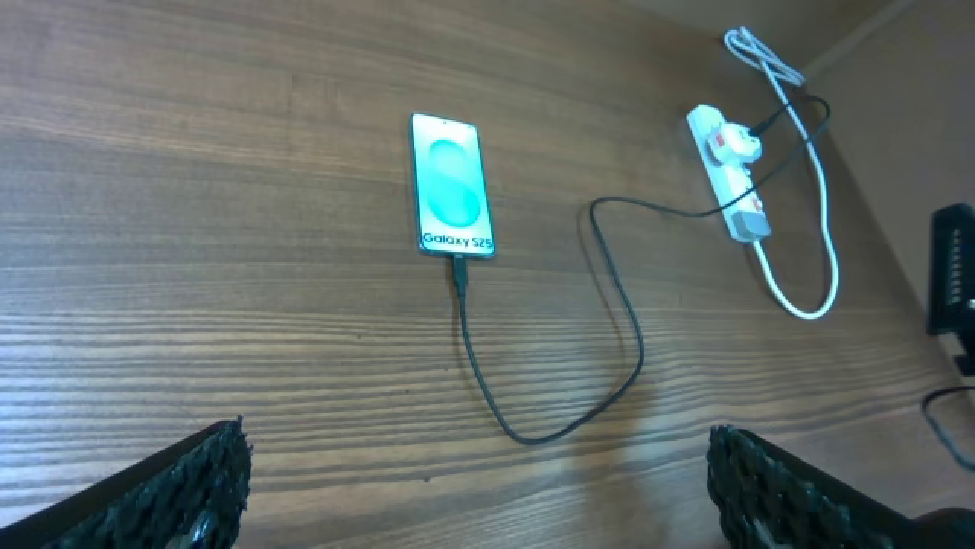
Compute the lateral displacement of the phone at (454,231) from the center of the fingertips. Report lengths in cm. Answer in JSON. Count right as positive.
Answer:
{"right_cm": -2.9}
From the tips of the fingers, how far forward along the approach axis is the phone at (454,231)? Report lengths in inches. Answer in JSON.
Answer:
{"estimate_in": 13.0}
